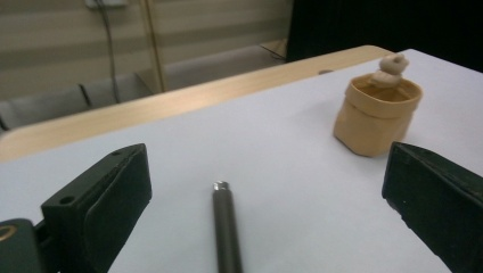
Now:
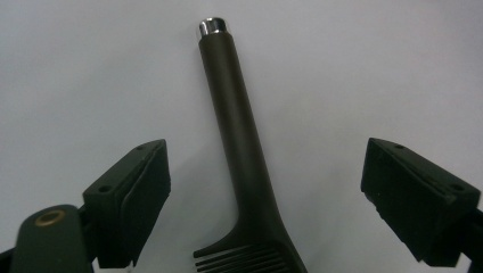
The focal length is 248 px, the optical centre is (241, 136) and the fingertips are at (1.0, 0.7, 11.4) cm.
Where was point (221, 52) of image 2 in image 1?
[223, 200]
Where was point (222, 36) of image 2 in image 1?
[225, 191]
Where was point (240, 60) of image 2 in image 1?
[236, 207]
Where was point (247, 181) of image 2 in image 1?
out of view
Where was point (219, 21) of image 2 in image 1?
[225, 183]
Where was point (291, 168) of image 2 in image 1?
out of view
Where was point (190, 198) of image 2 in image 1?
out of view
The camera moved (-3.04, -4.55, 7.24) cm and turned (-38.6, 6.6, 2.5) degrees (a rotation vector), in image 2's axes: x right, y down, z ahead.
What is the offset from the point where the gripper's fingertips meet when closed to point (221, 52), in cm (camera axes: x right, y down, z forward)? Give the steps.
Same point in image 1: (223, 200)
Lens distortion: small
Without the rotation = (223, 200) rotated by (38.6, -6.6, -2.5) degrees = (190, 26)
Parallax in x = 190 - 221 = -31 px
Pixels from centre = 190 - 241 = -51 px
Depth = (focal length * move right - pixels from centre * move ahead) / parallax = (248 * (-3.04) - (-51) * 7.24) / (-31) = (-753.92 - (-369.24)) / (-31) = -384.68 / (-31) = 12.4 cm
Right of the camera = (x - centre x) * depth / focal length = (221 - 241) * 12.4 / 248 = -1.0 cm
Down from the camera = (y - centre y) * depth / focal length = (52 - 136) * 12.4 / 248 = -4.2 cm
From the fingertips = (right, down, depth) - fingertips = (-1.0, -4.2, 12.4) - (1.0, 0.7, 11.4) = (-2.0, -4.9, 1.0) cm
Between the fingers? no
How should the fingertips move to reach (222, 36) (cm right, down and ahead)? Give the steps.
Same point in image 1: (225, 191)
Lens distortion: small
Without the rotation = (225, 191) rotated by (38.6, -6.6, -2.5) degrees = (191, 15)
Parallax in x = 191 - 222 = -31 px
Pixels from centre = 191 - 241 = -50 px
Depth = (focal length * move right - pixels from centre * move ahead) / parallax = (248 * (-3.04) - (-50) * 7.24) / (-31) = (-753.92 - (-362)) / (-31) = -391.92 / (-31) = 12.6 cm
Right of the camera = (x - centre x) * depth / focal length = (222 - 241) * 12.6 / 248 = -1.0 cm
Down from the camera = (y - centre y) * depth / focal length = (36 - 136) * 12.6 / 248 = -5.1 cm
From the fingertips = (right, down, depth) - fingertips = (-1.0, -5.1, 12.6) - (1.0, 0.7, 11.4) = (-2.0, -5.8, 1.2) cm
Between the fingers? no
